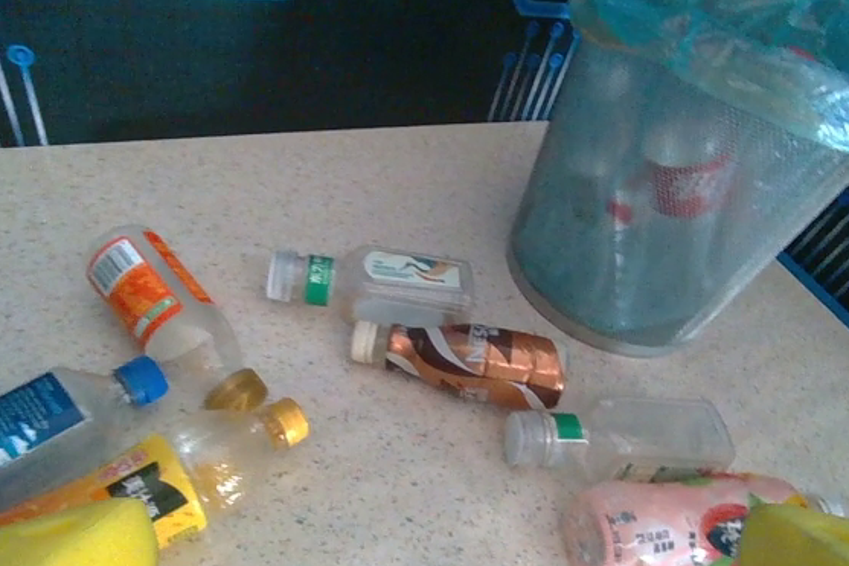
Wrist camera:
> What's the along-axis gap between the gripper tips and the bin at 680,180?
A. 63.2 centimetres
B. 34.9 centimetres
B
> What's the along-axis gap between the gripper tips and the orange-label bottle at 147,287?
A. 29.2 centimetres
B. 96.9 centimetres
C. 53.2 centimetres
A
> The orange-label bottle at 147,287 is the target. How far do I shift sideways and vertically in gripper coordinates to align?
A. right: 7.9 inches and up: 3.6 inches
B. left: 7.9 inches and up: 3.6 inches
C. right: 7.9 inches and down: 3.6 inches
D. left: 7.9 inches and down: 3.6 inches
D
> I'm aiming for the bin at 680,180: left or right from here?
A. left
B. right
B
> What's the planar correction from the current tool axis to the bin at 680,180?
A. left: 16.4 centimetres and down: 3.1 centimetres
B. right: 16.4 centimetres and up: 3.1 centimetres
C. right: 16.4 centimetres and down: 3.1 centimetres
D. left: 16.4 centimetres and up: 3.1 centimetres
C
